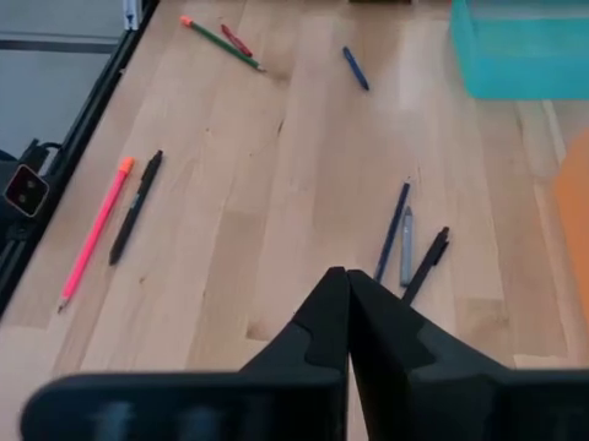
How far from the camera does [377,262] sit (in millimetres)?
387

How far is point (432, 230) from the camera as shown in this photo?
0.40 meters

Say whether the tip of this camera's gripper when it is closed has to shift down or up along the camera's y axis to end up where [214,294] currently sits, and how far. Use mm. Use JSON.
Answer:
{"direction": "down", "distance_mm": 52}

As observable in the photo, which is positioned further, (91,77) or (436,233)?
(91,77)

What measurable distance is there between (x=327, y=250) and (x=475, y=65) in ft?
0.94

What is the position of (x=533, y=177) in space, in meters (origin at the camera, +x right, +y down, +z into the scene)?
(0.264, -0.048, 0.425)

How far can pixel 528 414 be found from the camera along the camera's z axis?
0.111ft

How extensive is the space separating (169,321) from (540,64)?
1.583 feet

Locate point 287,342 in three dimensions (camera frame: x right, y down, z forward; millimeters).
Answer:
(-1, 20, 65)

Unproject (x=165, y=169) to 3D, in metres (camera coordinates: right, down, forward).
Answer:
(-0.149, -0.059, 0.465)

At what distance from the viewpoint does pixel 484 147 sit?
1.473 feet

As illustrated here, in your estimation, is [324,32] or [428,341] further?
[324,32]

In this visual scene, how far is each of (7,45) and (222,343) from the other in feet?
8.21

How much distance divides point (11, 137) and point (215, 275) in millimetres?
1850

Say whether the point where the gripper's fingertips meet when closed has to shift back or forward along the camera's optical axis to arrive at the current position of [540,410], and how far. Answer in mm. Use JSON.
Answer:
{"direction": "back", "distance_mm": 75}

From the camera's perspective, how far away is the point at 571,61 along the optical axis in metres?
0.43

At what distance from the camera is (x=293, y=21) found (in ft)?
1.94

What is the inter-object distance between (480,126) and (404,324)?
1.518 feet

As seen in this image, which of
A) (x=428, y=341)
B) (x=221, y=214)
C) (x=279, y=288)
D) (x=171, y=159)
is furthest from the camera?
(x=171, y=159)

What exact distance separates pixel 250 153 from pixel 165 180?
10.2cm

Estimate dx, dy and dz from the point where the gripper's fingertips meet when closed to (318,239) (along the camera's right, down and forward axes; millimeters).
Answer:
(9, 1, 296)

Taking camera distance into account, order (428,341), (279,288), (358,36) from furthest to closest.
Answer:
(358,36)
(279,288)
(428,341)

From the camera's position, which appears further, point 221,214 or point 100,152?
point 100,152

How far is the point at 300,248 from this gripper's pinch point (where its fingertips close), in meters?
0.29

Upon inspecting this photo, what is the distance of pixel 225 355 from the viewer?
35.2 centimetres

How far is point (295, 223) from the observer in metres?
0.41

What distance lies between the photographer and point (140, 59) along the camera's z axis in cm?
57.1
